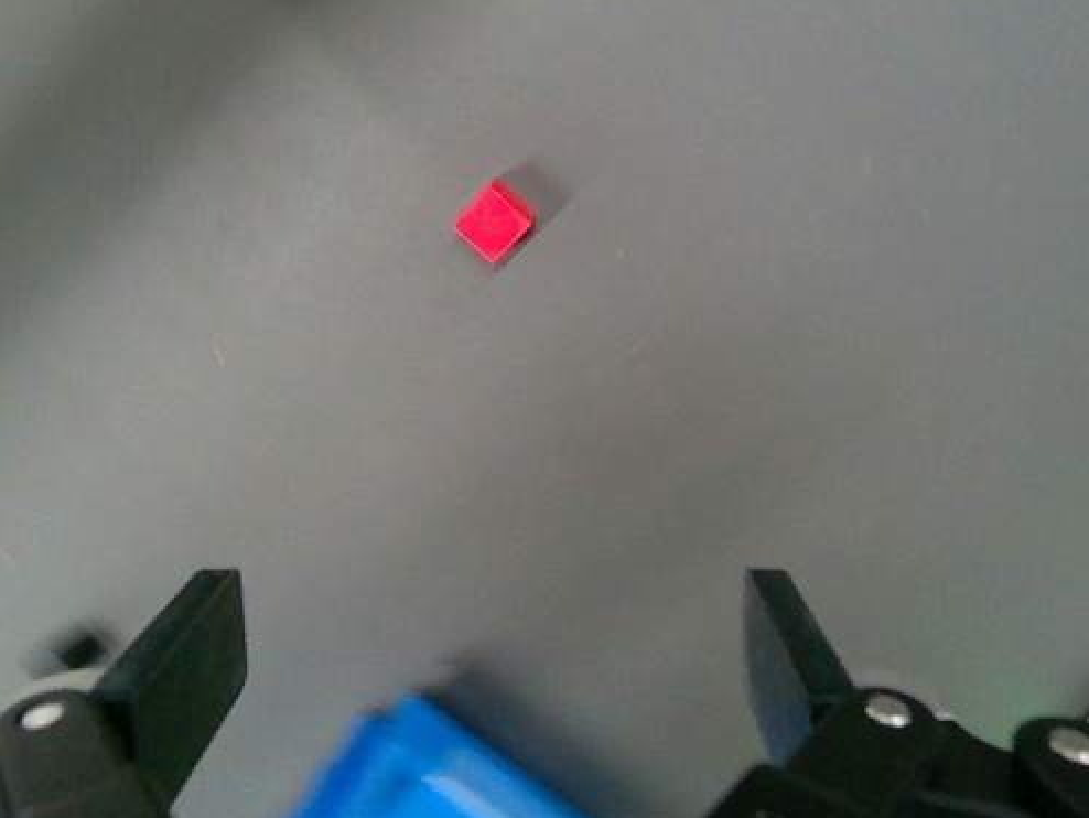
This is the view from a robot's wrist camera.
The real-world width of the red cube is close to 0.043 meters.
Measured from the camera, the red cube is 0.549 meters away.
